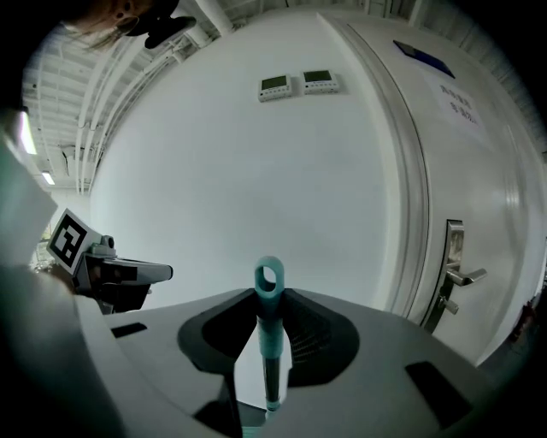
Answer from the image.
Depth order question: does pixel (x=183, y=245) come after pixel (x=254, y=121) going away from the camera?
yes

For this image, is the camera closer to pixel (x=192, y=120) or not, when compared with the wall near (x=282, y=171)?
no

What's the range from the camera to pixel (x=240, y=230) in inches? Digits only.
11.3

how far between the wall near (x=282, y=171) and pixel (x=240, y=230)
(in inches) Digits only.
6.2

